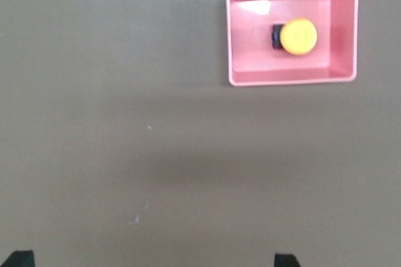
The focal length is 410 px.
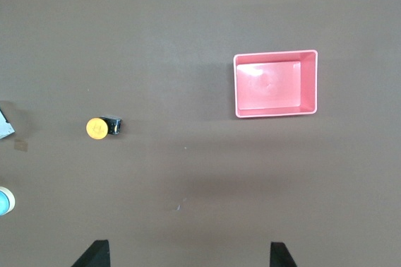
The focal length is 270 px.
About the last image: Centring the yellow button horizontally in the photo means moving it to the right.
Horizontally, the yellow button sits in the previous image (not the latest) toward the right.
